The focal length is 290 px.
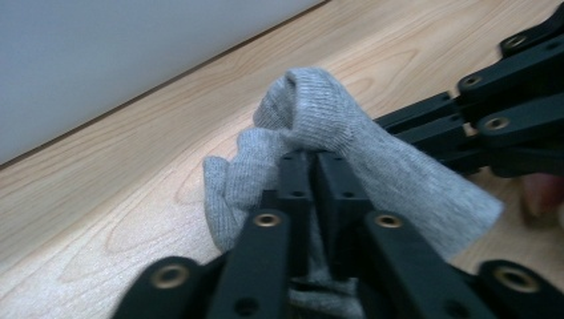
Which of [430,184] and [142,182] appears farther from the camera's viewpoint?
[142,182]

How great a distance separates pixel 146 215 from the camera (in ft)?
0.369

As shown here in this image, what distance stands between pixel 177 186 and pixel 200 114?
0.136 ft

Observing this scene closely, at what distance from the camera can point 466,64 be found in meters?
0.184

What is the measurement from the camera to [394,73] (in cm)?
17.3

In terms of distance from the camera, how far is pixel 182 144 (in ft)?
0.437

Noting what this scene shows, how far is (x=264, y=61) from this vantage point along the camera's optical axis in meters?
0.172

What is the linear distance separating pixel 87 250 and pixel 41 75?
0.068 metres

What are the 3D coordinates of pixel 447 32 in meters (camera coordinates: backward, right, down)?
(-0.203, 0.117, -0.091)

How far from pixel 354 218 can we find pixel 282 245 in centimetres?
2.2

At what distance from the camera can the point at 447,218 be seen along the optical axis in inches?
2.98

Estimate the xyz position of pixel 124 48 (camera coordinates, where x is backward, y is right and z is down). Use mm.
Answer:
(-124, -68, -48)

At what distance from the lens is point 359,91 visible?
6.39 inches

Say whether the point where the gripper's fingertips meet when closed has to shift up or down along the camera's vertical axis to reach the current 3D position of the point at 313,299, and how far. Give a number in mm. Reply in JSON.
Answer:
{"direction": "down", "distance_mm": 34}

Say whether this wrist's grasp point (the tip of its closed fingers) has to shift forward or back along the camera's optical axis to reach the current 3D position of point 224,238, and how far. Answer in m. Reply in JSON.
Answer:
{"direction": "back", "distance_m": 0.020}

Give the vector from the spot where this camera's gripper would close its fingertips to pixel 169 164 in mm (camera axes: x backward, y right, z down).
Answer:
(-13, -59, -6)

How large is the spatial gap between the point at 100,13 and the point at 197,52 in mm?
51

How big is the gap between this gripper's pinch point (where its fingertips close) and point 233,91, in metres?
0.071

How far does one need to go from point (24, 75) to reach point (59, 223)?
2.20 inches

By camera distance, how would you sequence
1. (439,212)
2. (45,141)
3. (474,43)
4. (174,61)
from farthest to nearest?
(474,43)
(174,61)
(45,141)
(439,212)

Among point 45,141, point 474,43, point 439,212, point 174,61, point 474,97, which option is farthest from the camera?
point 474,43

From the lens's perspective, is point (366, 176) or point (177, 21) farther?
point (177, 21)

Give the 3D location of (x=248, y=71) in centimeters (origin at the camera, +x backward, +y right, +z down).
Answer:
(-16.6, -2.0, -5.1)

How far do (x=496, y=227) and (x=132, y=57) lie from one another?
174 mm

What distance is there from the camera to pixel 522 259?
0.112 meters

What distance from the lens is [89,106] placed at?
13.0 cm
